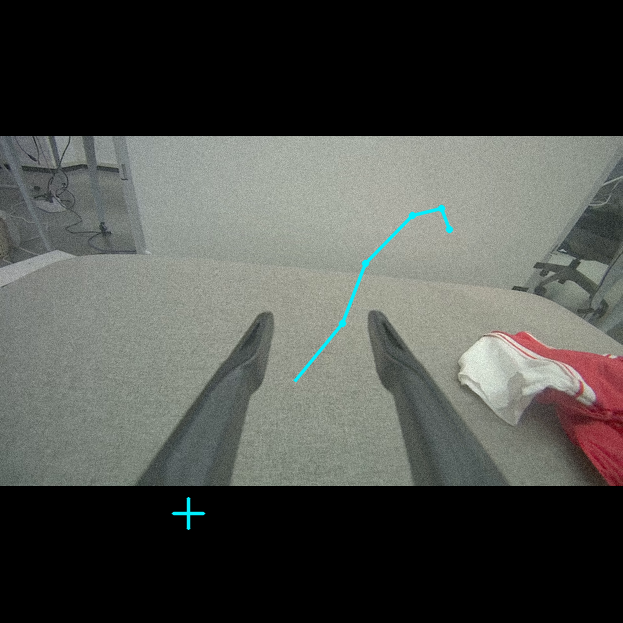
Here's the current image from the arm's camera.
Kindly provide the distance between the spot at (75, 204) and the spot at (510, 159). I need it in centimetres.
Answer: Around 201.3 centimetres.
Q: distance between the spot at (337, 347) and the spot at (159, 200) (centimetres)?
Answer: My estimate is 54.7 centimetres.
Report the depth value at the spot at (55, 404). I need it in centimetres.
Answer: The depth is 16.2 centimetres.
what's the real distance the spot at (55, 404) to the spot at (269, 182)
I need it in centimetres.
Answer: Looks like 50.9 centimetres.
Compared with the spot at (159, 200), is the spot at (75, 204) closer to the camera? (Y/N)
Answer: N
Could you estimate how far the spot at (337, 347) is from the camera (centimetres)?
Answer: 25.9 centimetres.
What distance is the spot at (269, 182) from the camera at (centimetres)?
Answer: Depth: 52.4 centimetres.
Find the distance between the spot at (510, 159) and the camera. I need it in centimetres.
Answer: Somewhere near 51.4 centimetres.
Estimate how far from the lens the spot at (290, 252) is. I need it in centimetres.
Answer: Around 61.9 centimetres.
